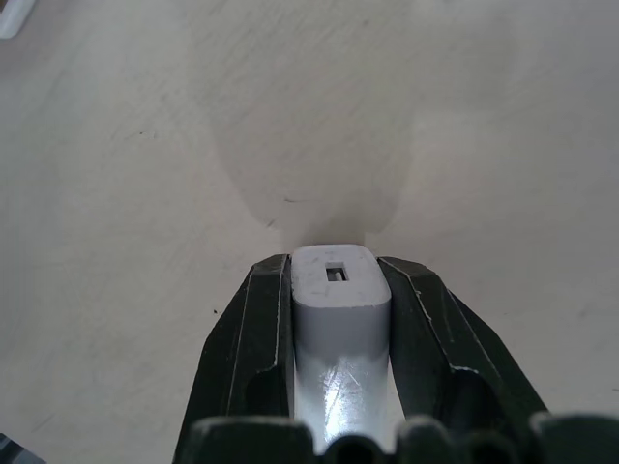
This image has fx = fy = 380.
| range to the white charger seen at <334, 280> | 9.0 centimetres. |
| the point at <463, 113> observed depth | 9.4 centimetres. |
| distance to the point at <380, 416> minus distance to the point at <251, 369> | 3.1 centimetres. |
| the point at <380, 416> / the white charger seen at <334, 280> distance | 3.4 centimetres. |
| line length the point at <518, 40> to the point at <463, 113> | 1.9 centimetres. |
| distance camera to the point at <249, 132> | 10.1 centimetres. |
| depth gap the point at <72, 283> vs the point at <518, 40> | 3.8 centimetres. |
